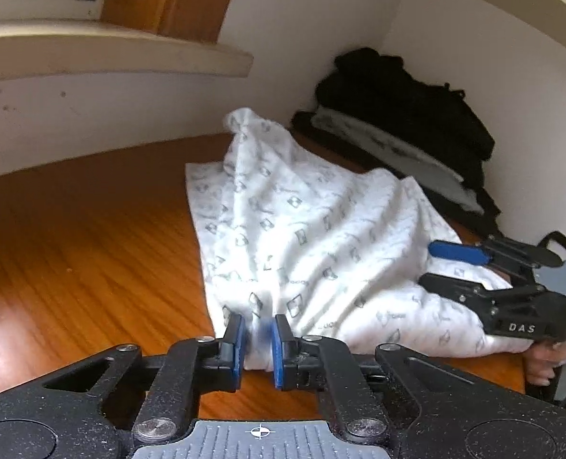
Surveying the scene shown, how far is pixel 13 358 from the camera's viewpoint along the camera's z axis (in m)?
0.11

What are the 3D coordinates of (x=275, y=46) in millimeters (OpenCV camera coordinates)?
(-8, -251, 443)

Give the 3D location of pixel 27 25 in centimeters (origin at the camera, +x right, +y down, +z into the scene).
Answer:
(-17.9, -14.9, 17.5)

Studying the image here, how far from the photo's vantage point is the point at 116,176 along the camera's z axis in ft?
0.87

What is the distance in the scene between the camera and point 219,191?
10.16 inches

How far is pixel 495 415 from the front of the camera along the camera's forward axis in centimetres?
5.8

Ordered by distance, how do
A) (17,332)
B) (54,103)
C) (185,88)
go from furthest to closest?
(185,88)
(54,103)
(17,332)

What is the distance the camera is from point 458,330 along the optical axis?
20.1 cm

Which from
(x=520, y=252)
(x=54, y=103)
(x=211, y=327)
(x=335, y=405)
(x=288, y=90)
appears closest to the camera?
(x=335, y=405)

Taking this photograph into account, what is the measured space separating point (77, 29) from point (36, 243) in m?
0.15

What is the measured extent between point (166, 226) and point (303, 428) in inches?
7.80

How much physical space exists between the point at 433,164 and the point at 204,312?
19.75 inches

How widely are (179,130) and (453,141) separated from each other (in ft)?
1.46

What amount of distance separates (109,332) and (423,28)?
0.85m

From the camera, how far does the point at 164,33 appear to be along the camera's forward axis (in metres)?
0.26

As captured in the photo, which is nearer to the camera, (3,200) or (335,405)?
(335,405)

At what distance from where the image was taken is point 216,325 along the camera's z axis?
0.571ft

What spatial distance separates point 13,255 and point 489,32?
0.91m

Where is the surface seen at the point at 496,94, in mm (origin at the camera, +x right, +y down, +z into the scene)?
(486, -304, 660)

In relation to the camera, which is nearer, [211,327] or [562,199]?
[211,327]

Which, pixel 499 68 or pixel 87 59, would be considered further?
pixel 499 68

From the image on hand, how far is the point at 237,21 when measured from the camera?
361 mm

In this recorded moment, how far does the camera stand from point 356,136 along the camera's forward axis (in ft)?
1.88
